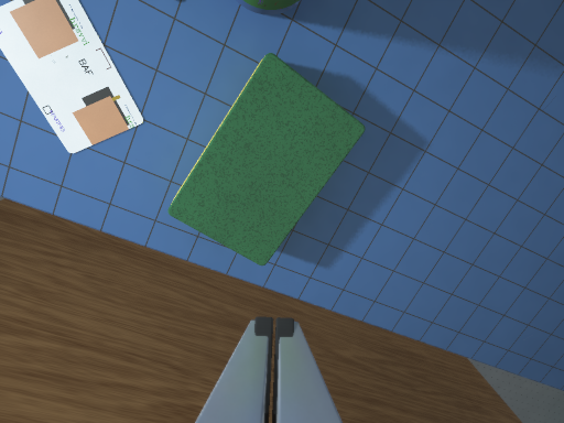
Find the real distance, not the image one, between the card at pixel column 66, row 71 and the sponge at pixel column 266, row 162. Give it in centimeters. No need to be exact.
approximately 13 cm

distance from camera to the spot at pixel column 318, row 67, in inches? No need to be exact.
approximately 9 in

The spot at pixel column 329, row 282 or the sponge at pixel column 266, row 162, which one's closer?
the sponge at pixel column 266, row 162

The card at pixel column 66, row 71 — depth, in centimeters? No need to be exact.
approximately 21 cm

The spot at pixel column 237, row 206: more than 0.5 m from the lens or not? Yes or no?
no

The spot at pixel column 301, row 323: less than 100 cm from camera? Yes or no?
yes

